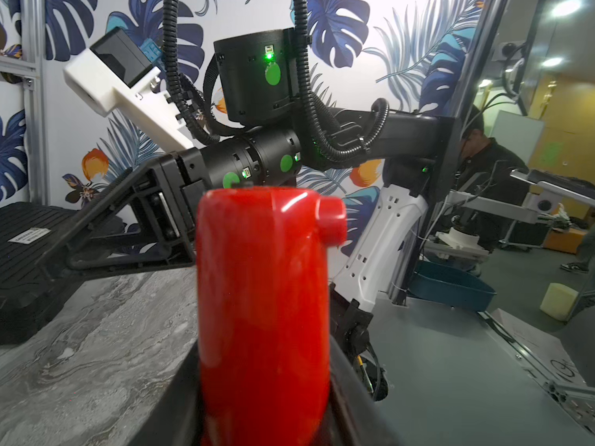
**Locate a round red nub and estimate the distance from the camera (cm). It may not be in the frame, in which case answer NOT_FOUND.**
(332, 219), 6.9 centimetres

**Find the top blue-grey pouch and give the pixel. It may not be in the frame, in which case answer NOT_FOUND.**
NOT_FOUND

